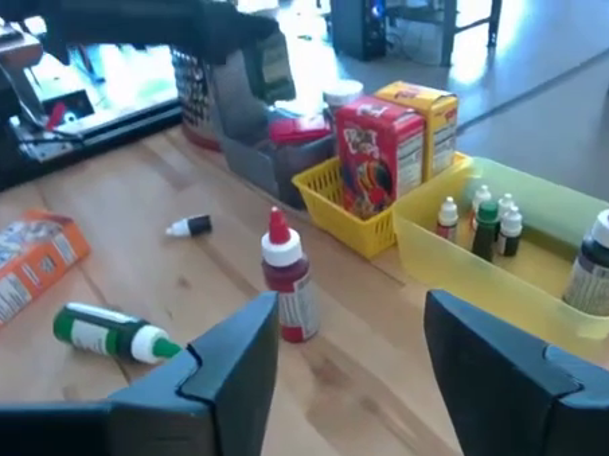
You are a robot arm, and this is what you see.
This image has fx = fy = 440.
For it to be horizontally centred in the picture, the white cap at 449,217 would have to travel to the left.
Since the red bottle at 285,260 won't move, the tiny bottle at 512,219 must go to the left in the image to meet it.
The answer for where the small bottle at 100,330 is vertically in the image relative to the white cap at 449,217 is down.
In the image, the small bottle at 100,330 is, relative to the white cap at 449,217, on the left.
